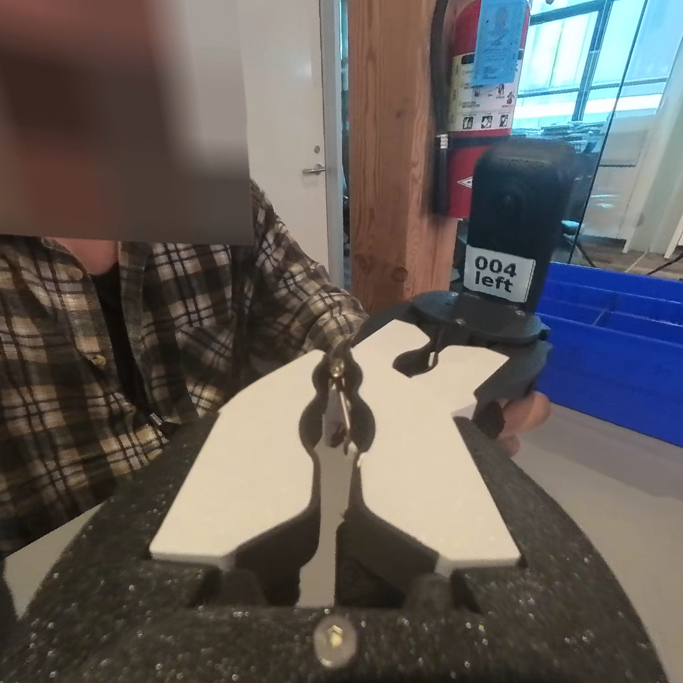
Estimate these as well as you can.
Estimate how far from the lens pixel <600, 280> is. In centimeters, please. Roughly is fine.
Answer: approximately 53 centimeters
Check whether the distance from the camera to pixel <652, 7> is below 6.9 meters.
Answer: yes
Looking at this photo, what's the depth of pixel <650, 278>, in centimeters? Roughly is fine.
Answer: approximately 49 centimeters
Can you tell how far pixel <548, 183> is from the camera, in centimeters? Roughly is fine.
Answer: approximately 18 centimeters
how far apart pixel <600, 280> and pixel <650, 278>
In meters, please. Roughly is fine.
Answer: approximately 0.05 meters
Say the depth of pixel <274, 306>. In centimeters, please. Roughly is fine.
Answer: approximately 49 centimeters
